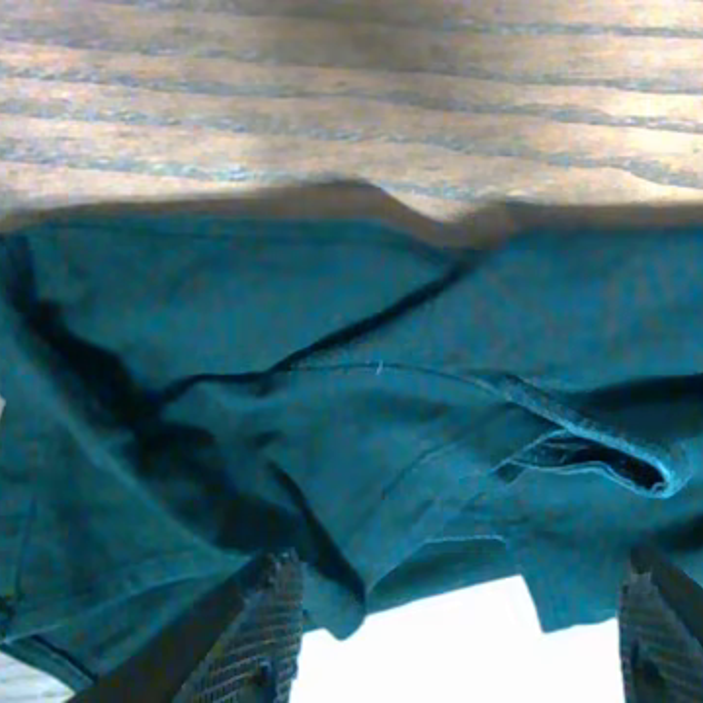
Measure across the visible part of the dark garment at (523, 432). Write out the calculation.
Actual size ≈ 13.9 cm
Opposite edges: (503, 246), (545, 629)
Apparent size = √((545 − 503)² + (629 − 246)²) = 385 px
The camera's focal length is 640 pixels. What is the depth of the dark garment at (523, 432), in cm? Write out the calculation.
Depth = focal length × actual size / apparent size = 640 × 13.9 / 385 = 23.1 cm
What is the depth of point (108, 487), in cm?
19.7
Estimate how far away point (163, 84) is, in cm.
18.2
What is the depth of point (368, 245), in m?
0.20
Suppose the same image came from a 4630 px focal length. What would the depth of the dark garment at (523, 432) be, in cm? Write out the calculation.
Depth = focal length × actual size / apparent size = 4630 × 13.9 / 385 = 167.2 cm
